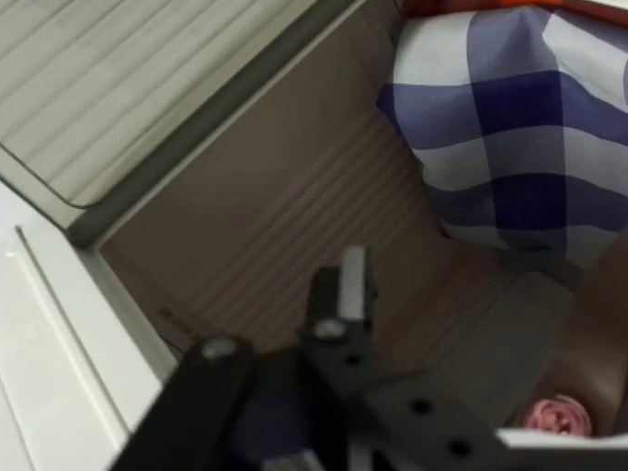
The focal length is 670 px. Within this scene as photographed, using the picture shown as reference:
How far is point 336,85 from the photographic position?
0.376 metres

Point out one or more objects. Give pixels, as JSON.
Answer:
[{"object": "strap handle", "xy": [609, 307]}]

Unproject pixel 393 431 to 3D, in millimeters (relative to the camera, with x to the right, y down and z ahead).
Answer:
(11, 26, 91)

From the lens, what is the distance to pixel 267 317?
16.42 inches

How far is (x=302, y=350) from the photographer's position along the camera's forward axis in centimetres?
11.9

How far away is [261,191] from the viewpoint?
37.7 cm

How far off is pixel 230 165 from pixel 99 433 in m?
0.171

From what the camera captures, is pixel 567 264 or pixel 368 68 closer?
pixel 368 68

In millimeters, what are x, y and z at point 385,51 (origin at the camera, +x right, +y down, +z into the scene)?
(41, -105, 380)

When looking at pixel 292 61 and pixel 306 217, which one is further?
pixel 306 217

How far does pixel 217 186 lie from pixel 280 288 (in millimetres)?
86

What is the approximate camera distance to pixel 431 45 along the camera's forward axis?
0.339 meters

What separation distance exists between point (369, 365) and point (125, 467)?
0.040 m

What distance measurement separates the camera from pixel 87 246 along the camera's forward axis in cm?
29.3

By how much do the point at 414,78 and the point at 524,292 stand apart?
0.637 ft

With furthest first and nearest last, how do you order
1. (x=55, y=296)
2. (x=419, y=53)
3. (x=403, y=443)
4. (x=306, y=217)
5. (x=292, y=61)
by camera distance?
1. (x=306, y=217)
2. (x=419, y=53)
3. (x=292, y=61)
4. (x=55, y=296)
5. (x=403, y=443)

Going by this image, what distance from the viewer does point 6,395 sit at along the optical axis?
0.817ft

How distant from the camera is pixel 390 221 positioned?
17.48 inches
